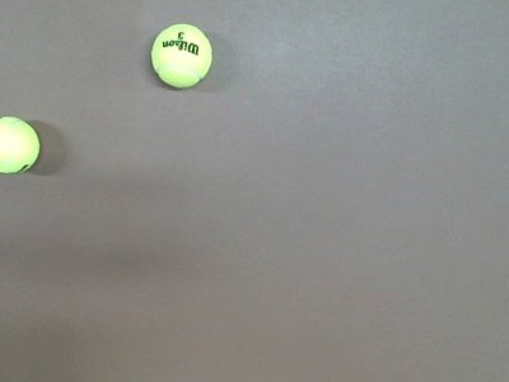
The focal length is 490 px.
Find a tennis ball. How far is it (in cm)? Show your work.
Pixel: (181, 52)
Edge pixels: (181, 24), (181, 88)
Span in the image = 88 - 24 = 64 px
Actual span ≈ 6.7 cm
Depth = focal length × actual span / span in the image = 490 × 6.7 / 64 = 51.3 cm
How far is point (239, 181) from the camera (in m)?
0.626
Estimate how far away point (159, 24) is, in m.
0.581
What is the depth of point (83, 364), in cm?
69.9
